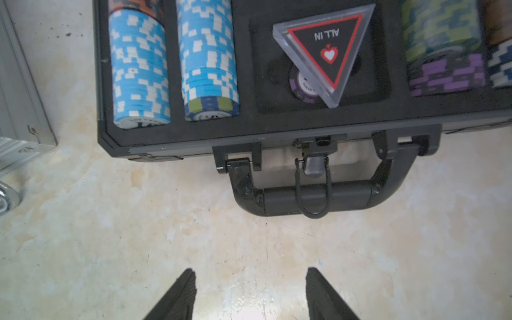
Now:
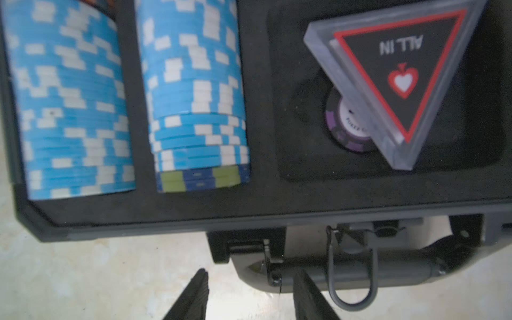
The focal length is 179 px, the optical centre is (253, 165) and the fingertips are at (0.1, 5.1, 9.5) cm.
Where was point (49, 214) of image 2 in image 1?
[116, 140]
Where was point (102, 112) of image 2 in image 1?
[156, 73]
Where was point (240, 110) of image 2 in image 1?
[233, 71]
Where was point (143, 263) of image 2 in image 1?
[165, 201]
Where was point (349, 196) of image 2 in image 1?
[300, 122]
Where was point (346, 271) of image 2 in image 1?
[309, 193]
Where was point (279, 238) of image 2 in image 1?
[258, 152]
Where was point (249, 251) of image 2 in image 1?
[239, 164]
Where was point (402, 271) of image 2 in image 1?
[351, 191]
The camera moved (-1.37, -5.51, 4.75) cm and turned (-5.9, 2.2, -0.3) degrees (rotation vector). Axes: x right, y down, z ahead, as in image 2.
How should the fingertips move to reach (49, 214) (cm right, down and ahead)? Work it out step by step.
Same point in image 1: (116, 140)
Lens distortion: small
Without the rotation = (116, 140) rotated by (5.9, -2.2, 0.3) degrees = (102, 119)
Parallax in y = 119 - 214 = -95 px
Pixels from centre = 119 - 165 = -46 px
Depth = (focal length * move down - pixels from centre * move ahead) / parallax = (179 * (-5.51) - (-46) * 4.75) / (-95) = (-986.29 - (-218.5)) / (-95) = -767.79 / (-95) = 8.1 cm
Right of the camera ≈ -9.2 cm
Down from the camera ≈ 2.0 cm
Offset = (right, down, depth) - fingertips = (-9.2, 2.0, 8.1) - (0.1, 5.1, 9.5) = (-9.3, -3.1, -1.4) cm
If I closed now, would that point be between the fingertips? no
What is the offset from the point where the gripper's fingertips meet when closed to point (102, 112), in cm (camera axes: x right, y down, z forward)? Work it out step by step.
Same point in image 1: (156, 73)
Lens distortion: small, but non-square pixels can throw off triangulation
Estimated depth ≈ 7.7 cm
Right of the camera ≈ -6.4 cm
Down from the camera ≈ -2.1 cm
Offset = (right, down, depth) - fingertips = (-6.4, -2.1, 7.7) - (0.1, 5.1, 9.5) = (-6.5, -7.2, -1.8) cm
If I closed now, would that point be between the fingertips? no
